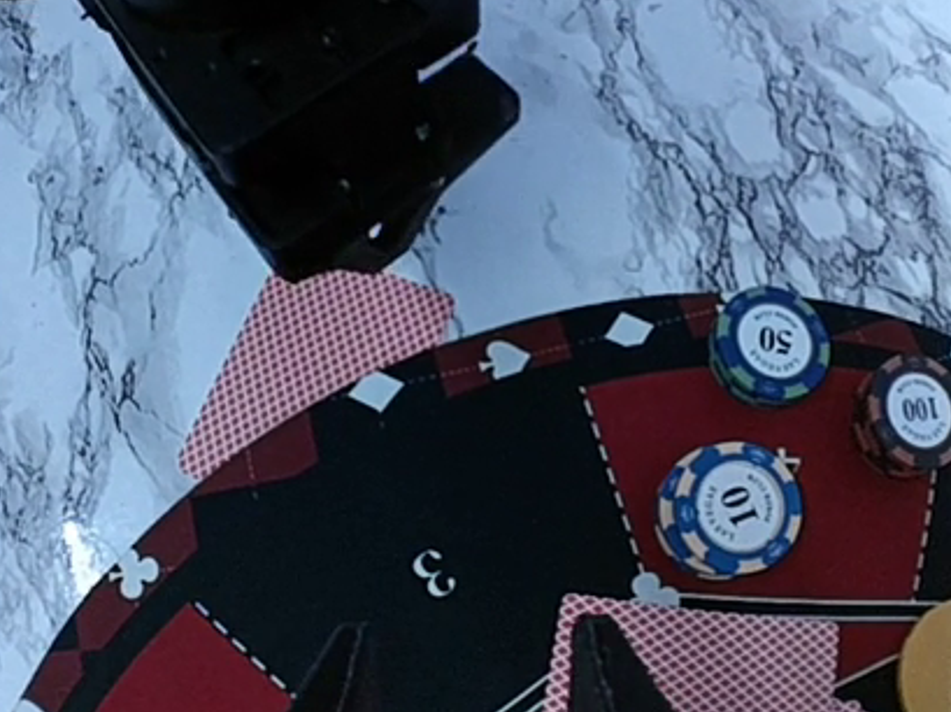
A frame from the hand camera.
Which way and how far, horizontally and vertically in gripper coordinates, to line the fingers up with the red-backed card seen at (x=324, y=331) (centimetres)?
left 4.7 centimeters / down 4.9 centimeters

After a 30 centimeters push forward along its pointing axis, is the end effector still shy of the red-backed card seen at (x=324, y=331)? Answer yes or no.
no

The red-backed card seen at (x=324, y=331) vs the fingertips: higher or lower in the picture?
higher

